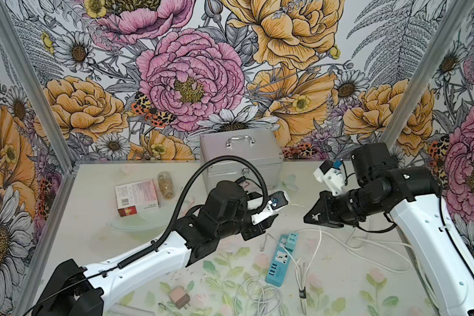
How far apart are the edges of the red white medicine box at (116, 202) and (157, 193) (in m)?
0.138
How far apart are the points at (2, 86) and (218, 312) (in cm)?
85.5
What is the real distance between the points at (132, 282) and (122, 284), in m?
0.020
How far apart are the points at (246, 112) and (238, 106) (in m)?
0.035
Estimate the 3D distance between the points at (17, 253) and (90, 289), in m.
0.635
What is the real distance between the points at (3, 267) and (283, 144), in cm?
99.2
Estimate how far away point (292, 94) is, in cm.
105.4
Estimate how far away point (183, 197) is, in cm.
62.5
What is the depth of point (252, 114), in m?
1.110
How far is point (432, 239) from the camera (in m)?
0.464
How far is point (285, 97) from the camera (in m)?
1.058
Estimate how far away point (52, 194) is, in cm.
118.6
